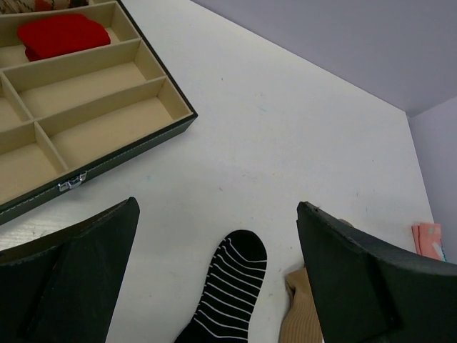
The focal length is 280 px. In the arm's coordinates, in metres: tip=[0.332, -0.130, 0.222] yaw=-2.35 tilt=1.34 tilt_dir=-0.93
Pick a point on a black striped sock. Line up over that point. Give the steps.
Black striped sock: pixel (235, 275)
Where the gripper would land: (125, 252)
Error right in the picture ≈ 0.142 m
Error up in the picture ≈ -0.019 m
Picture right, in the arm's axes = (cos(yaw), sin(yaw)) = (cos(-2.35), sin(-2.35)) = (-0.703, -0.711)
Picture up, in the arm's axes = (-sin(yaw), cos(yaw)) = (0.711, -0.703)
Move = error right × picture right + error up × picture up = 0.142 × (-0.703, -0.711) + (-0.019) × (0.711, -0.703) = (-0.113, -0.088) m
Goal = tip + move = (0.332, -0.130) + (-0.113, -0.088) = (0.219, -0.218) m
Distance to move = √((-0.113)² + (-0.088)²) = 0.143 m
Lined up to begin with (within 0.02 m)? 0.143 ≥ 0.02, so no
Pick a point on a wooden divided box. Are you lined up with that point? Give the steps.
Wooden divided box: pixel (81, 112)
Where the gripper would land: (125, 252)
Error right in the picture ≈ -0.076 m
Error up in the picture ≈ 0.140 m
Picture right, in the arm's axes = (cos(yaw), sin(yaw)) = (cos(-2.35), sin(-2.35)) = (-0.703, -0.711)
Picture up, in the arm's axes = (-sin(yaw), cos(yaw)) = (0.711, -0.703)
Move = error right × picture right + error up × picture up = -0.076 × (-0.703, -0.711) + 0.140 × (0.711, -0.703) = (0.153, -0.044) m
Goal = tip + move = (0.332, -0.130) + (0.153, -0.044) = (0.485, -0.174) m
Distance to move = √(0.153² + (-0.044)²) = 0.159 m
Lined up (within 0.02 m)? 0.159 ≥ 0.02, so no
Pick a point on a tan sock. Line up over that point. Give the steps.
Tan sock: pixel (300, 328)
Where the gripper would land: (125, 252)
Error right in the picture ≈ 0.238 m
Error up in the picture ≈ -0.083 m
Picture right, in the arm's axes = (cos(yaw), sin(yaw)) = (cos(-2.35), sin(-2.35)) = (-0.703, -0.711)
Picture up, in the arm's axes = (-sin(yaw), cos(yaw)) = (0.711, -0.703)
Move = error right × picture right + error up × picture up = 0.238 × (-0.703, -0.711) + (-0.083) × (0.711, -0.703) = (-0.226, -0.111) m
Goal = tip + move = (0.332, -0.130) + (-0.226, -0.111) = (0.106, -0.241) m
Distance to move = √((-0.226)² + (-0.111)²) = 0.252 m
Lined up to begin with (within 0.02 m)? 0.252 ≥ 0.02, so no
